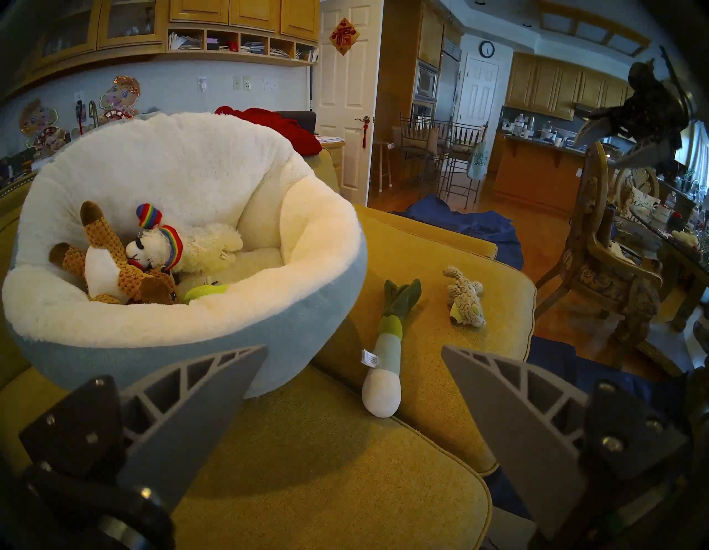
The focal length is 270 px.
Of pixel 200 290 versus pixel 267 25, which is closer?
pixel 200 290

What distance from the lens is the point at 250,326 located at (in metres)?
0.21

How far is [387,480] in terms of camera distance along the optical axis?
10.68 inches

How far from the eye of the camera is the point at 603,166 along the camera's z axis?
3.112 feet

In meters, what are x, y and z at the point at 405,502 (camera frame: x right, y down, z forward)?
(0.054, 0.238, 0.253)

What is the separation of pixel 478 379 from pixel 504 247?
2.57m

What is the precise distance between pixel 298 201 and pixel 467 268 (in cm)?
45.0

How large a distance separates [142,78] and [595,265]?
2.83 metres

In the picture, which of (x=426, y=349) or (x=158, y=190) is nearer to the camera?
(x=158, y=190)

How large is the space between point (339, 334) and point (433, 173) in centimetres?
393.3

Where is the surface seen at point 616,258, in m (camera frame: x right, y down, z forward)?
(1.158, -0.077, 1.003)

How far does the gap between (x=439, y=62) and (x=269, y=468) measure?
15.365 ft

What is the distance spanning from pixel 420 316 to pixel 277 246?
0.30 metres

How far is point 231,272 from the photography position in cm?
41.0

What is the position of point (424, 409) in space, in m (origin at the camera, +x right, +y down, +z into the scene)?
(0.102, 0.191, 0.375)

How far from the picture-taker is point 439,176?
3818mm

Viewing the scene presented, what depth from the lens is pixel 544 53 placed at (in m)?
3.69

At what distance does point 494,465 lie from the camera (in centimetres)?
34.5

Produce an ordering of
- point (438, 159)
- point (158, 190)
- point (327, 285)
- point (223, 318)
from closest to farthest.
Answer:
point (223, 318) < point (327, 285) < point (158, 190) < point (438, 159)

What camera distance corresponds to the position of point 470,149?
9.537 feet

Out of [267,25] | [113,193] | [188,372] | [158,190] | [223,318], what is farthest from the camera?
[267,25]

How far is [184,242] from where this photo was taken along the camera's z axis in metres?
0.35

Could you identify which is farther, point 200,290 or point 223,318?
point 200,290
